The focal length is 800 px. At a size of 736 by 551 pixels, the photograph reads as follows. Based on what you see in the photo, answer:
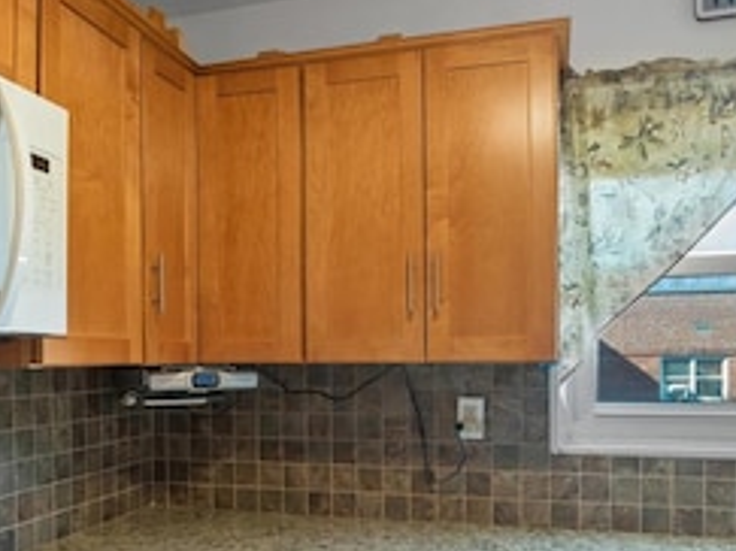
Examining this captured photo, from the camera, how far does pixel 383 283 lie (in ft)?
6.56

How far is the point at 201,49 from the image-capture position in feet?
8.40

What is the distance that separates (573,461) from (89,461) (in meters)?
1.29

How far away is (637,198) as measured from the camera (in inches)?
84.1

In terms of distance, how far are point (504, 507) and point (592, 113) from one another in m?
1.05

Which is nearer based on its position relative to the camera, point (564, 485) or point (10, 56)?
point (10, 56)

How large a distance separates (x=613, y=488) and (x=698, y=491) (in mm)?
199

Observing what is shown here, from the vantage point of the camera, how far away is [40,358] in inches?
54.6

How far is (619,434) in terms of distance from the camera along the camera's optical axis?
2.19 m

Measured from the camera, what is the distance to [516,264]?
1.95 metres

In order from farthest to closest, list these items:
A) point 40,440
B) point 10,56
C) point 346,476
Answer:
point 346,476
point 40,440
point 10,56

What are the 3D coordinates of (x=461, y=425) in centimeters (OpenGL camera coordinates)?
(25, -42, -219)

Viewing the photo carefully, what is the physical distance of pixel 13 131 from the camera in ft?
3.94

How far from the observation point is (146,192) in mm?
1866

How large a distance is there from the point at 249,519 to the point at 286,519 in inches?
4.1

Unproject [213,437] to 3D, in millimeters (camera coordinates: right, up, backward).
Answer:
(-476, -502, -2368)

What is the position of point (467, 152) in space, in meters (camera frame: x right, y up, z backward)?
(0.22, 0.27, -1.99)

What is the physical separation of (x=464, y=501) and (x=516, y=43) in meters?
1.16

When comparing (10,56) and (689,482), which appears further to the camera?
(689,482)

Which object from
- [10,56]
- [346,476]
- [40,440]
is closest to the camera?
[10,56]

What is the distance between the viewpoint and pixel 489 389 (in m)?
2.21

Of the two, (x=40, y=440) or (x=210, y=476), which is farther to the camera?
(x=210, y=476)

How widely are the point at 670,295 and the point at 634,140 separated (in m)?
0.43
